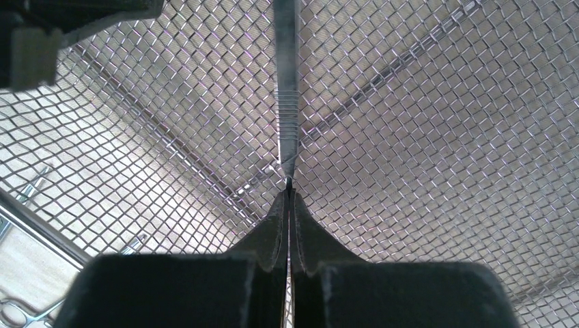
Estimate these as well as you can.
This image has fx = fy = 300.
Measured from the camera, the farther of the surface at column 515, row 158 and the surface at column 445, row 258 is the surface at column 445, row 258.
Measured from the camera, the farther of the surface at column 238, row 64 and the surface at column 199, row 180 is the surface at column 199, row 180.
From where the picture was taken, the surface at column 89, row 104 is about 166mm away.
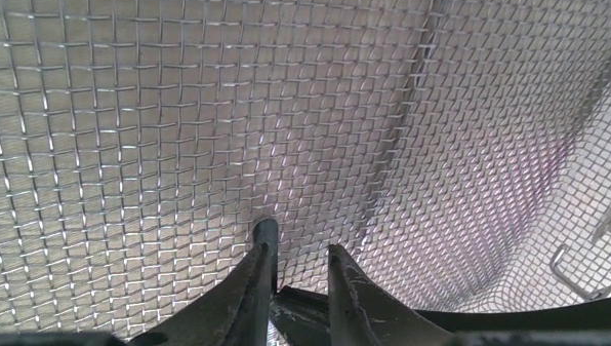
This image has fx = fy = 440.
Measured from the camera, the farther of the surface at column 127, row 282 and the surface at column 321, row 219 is the surface at column 321, row 219.
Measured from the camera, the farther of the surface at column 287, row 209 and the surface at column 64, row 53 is the surface at column 287, row 209.
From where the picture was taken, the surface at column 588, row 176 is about 289mm away.
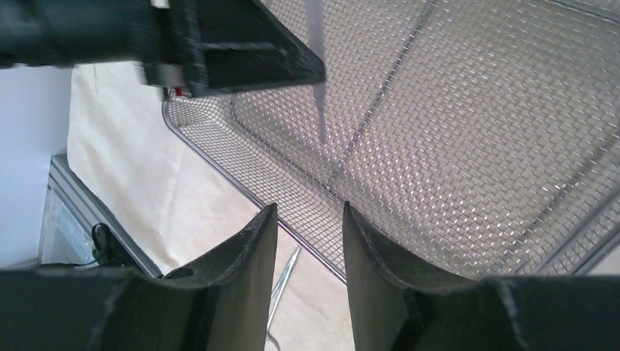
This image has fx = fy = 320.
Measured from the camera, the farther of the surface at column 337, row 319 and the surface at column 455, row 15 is the surface at column 337, row 319.
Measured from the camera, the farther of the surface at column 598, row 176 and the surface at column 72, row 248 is the surface at column 72, row 248.
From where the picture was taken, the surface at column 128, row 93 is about 468mm away.
